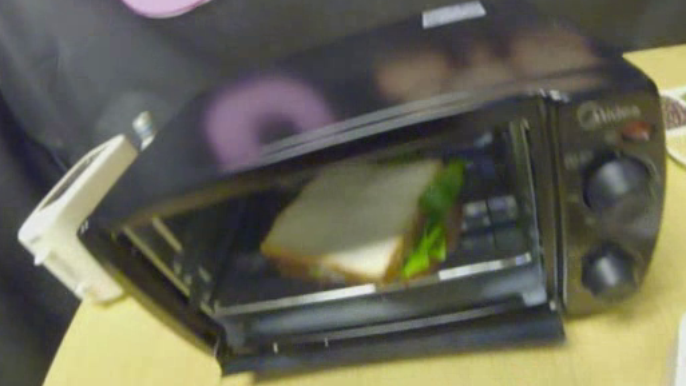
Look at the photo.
**Between point (428, 44) and point (543, 128), what's the distance (centimeters)?**
It comes to 12.5cm.

**Give me the range from the camera to point (543, 128). Give it in centimeters.**
About 17.4cm from the camera.

**Guess how far point (661, 12) is from the lens. Give it in centimeters.**
Roughly 50.8cm.

**I'd like the distance from the camera to point (415, 263). Give it in centimeters.**
Roughly 25.8cm.

**Point (322, 309) is how far from the camera (centimeters)?**
Roughly 30.0cm.

**Taking point (428, 44) as the reference, how far behind it is point (281, 43) in depth (centimeters)?**
by 39.0cm

**Say the depth of point (519, 102). Give it in centimeters.**
About 17.0cm.

